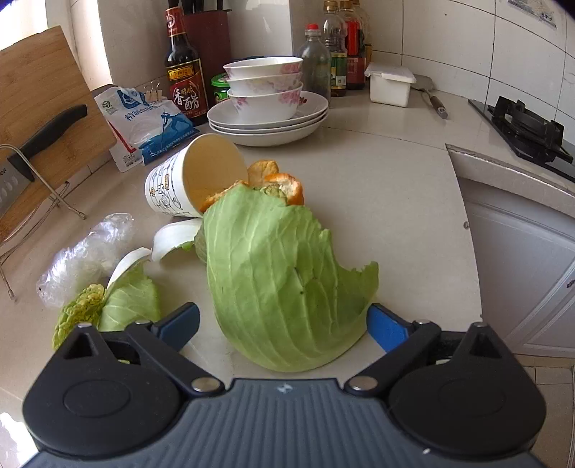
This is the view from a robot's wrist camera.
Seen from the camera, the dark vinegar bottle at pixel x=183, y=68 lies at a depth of 37.5 cm.
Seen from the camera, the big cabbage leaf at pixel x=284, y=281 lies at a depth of 11.2 cm.
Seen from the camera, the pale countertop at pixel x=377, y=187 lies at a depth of 27.6 cm.
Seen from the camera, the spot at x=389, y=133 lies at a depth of 38.8 cm.
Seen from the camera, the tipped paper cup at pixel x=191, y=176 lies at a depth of 18.4 cm.
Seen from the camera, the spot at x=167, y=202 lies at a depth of 21.1 cm.
